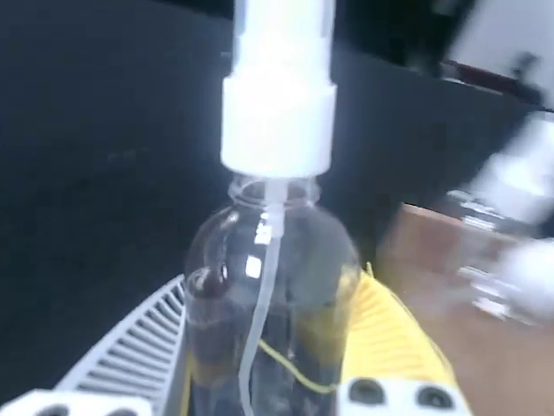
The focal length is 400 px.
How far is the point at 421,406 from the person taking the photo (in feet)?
0.24

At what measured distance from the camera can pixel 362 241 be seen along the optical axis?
28.8 centimetres

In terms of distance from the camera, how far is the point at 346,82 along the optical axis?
15.75 inches

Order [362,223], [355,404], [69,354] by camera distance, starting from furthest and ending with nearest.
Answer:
[362,223] → [69,354] → [355,404]

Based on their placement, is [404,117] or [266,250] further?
[404,117]

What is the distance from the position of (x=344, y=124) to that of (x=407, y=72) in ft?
0.37

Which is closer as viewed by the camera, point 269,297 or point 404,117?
point 269,297

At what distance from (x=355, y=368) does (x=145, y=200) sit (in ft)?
0.74

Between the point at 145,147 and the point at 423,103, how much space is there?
0.27m

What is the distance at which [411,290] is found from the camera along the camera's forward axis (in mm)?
260

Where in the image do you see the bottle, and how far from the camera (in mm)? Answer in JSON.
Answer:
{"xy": [271, 287], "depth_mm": 88}

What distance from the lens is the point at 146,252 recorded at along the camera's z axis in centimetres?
25.9

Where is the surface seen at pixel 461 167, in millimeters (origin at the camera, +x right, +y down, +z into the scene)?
(160, -35, 353)

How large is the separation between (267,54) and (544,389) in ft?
0.90

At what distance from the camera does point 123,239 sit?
0.26m

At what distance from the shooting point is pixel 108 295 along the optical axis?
0.24 meters

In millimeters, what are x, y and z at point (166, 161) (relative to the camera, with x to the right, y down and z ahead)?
(-85, -36, 306)

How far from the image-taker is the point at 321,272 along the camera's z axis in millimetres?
92
